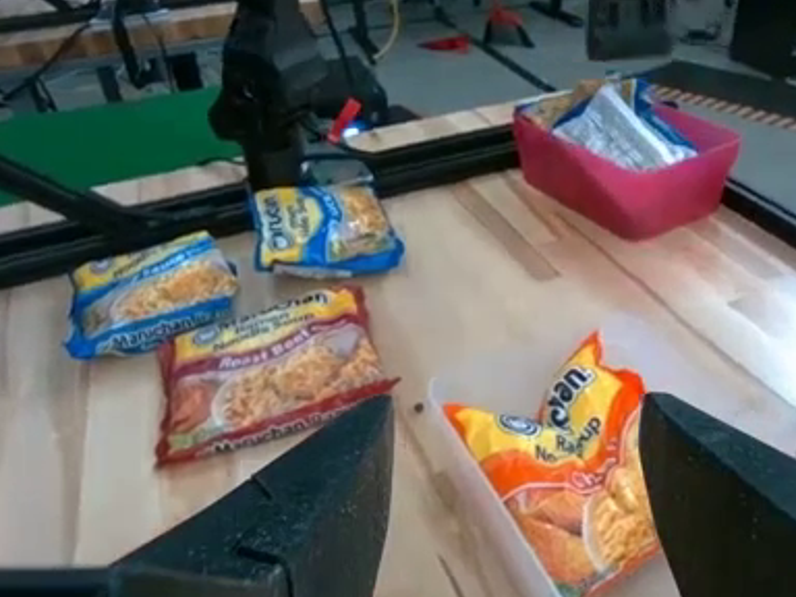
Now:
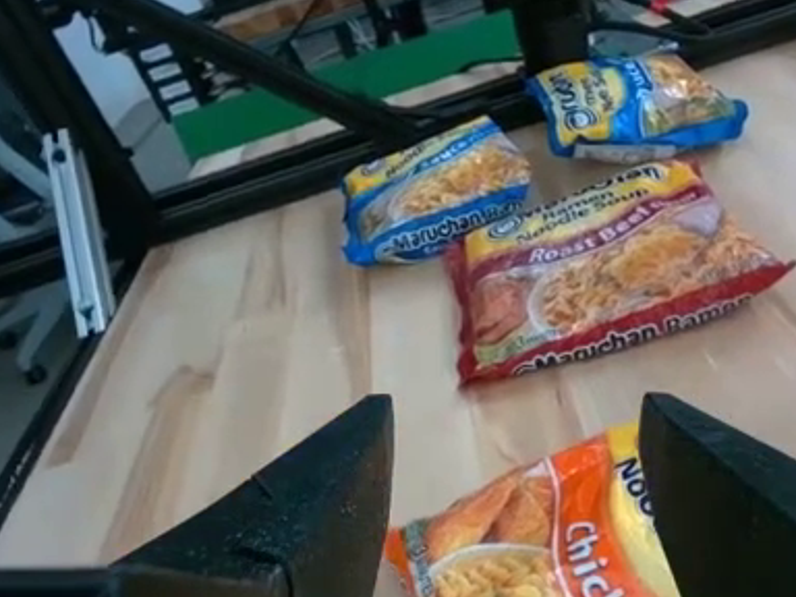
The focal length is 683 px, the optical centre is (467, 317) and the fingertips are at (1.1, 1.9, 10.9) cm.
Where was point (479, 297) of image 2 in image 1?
[178, 394]
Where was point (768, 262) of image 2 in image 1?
[379, 378]
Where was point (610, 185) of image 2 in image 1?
[289, 307]
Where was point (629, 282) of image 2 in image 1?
[286, 389]
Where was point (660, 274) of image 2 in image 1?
[308, 384]
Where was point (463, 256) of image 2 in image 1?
[172, 355]
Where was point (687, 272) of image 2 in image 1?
[327, 383]
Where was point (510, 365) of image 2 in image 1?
[196, 450]
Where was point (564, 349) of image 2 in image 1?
[236, 438]
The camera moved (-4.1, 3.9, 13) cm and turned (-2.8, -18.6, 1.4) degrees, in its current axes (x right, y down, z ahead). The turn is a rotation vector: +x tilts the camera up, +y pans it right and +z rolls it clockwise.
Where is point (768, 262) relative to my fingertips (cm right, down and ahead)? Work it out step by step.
Same point in image 1: (379, 378)
Lens distortion: small
Corrected for the turn = (379, 378) rotated by (2.8, 18.6, -1.4) degrees = (604, 344)
Disparity in x = 604 - 768 = -164 px
Pixels from centre = 604 - 467 = 137 px
Depth = (focal length × move right - pixels from centre × move ahead) / disparity = (683 × (-4.1) - 137 × 13) / (-164) = (-2800.3 - 1781) / (-164) = -4581.3 / (-164) = 27.9 cm
Right of the camera = (x - centre x) × depth / focal length = (768 - 467) × 27.9 / 683 = 12.3 cm
Down from the camera = (y - centre y) × depth / focal length = (262 - 317) × 27.9 / 683 = -2.2 cm
From the fingertips = (right, down, depth) - fingertips = (12.3, -2.2, 27.9) - (1.1, 1.9, 10.9) = (11.2, -4.1, 17.0) cm
If I closed now, would that point be between the fingertips? no
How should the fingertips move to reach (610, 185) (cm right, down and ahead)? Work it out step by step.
Same point in image 1: (289, 307)
Lens distortion: small
Corrected for the turn = (289, 307) rotated by (2.8, 18.6, -1.4) degrees = (514, 276)
Disparity in x = 514 - 610 = -96 px
Pixels from centre = 514 - 467 = 47 px
Depth = (focal length × move right - pixels from centre × move ahead) / disparity = (683 × (-4.1) - 47 × 13) / (-96) = (-2800.3 - 611) / (-96) = -3411.3 / (-96) = 35.5 cm
Right of the camera = (x - centre x) × depth / focal length = (610 - 467) × 35.5 / 683 = 7.4 cm
Down from the camera = (y - centre y) × depth / focal length = (185 - 317) × 35.5 / 683 = -6.9 cm
From the fingertips = (right, down, depth) - fingertips = (7.4, -6.9, 35.5) - (1.1, 1.9, 10.9) = (6.3, -8.8, 24.6) cm
If I closed now, would that point be between the fingertips? no
